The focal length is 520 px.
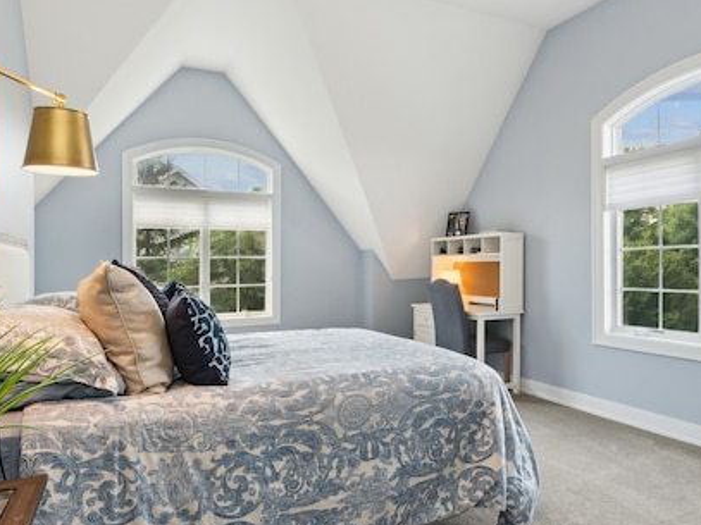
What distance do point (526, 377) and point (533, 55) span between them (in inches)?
107

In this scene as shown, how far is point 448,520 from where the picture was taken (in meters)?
2.22

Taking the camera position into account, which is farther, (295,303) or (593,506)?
(295,303)

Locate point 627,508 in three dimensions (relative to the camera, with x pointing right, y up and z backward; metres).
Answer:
(1.25, -1.11, -2.28)

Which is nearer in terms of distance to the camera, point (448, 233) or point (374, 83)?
point (374, 83)

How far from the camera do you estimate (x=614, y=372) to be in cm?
361

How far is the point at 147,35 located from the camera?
3.31m

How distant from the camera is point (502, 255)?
14.2 feet

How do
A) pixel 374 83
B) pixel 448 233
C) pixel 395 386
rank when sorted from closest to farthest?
pixel 395 386 → pixel 374 83 → pixel 448 233

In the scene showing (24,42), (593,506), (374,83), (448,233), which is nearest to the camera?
(593,506)

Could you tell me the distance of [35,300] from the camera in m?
2.24

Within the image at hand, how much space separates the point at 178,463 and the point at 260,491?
0.92ft

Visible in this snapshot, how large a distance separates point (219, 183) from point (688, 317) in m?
4.00

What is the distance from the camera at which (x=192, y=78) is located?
4811mm

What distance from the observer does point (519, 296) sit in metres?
4.38

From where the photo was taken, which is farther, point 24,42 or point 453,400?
point 24,42

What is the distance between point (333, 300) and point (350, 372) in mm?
3485

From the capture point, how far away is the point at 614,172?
368 centimetres

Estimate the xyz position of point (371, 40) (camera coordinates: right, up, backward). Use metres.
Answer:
(0.15, 1.60, -3.75)

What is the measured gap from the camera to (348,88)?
393 cm

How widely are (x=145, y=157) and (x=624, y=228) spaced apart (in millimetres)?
3993

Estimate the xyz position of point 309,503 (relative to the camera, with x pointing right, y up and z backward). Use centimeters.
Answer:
(-14, -81, -173)

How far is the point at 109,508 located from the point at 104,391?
13.4 inches
